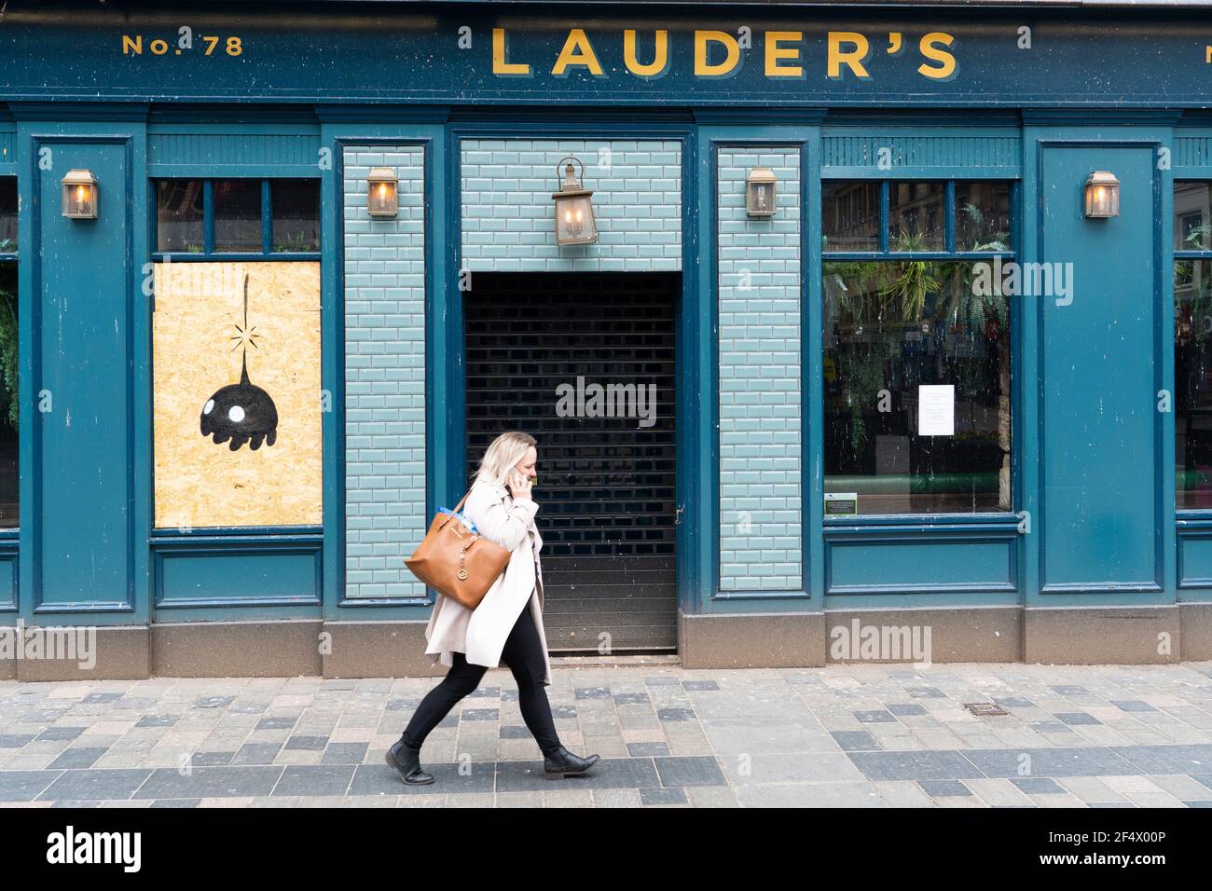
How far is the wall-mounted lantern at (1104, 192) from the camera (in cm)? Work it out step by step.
Endpoints: (1101, 170), (1101, 219)
Actual size: about 36.1 cm
Size in pixels = 219 - 170 = 49 px
Focal length: about 1150 px
Depth = focal length * actual size / size in pixels = 1150 * 36.1 / 49 = 847.2 cm
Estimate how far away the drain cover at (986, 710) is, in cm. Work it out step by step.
Endpoints: (966, 710), (1006, 709)
Actual size: about 25.8 cm
Size in pixels = sqrt((1006 - 966)^2 + (710 - 709)^2) = 40 px
Depth = focal length * actual size / size in pixels = 1150 * 25.8 / 40 = 741.8 cm
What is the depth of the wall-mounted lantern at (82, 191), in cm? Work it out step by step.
Endpoints: (79, 169), (79, 220)
Actual size: about 35.3 cm
Size in pixels = 220 - 169 = 51 px
Depth = focal length * actual size / size in pixels = 1150 * 35.3 / 51 = 796.0 cm
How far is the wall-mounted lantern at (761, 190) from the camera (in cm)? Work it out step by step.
Endpoints: (761, 168), (761, 219)
Actual size: about 36.9 cm
Size in pixels = 219 - 168 = 51 px
Depth = focal length * actual size / size in pixels = 1150 * 36.9 / 51 = 832.1 cm
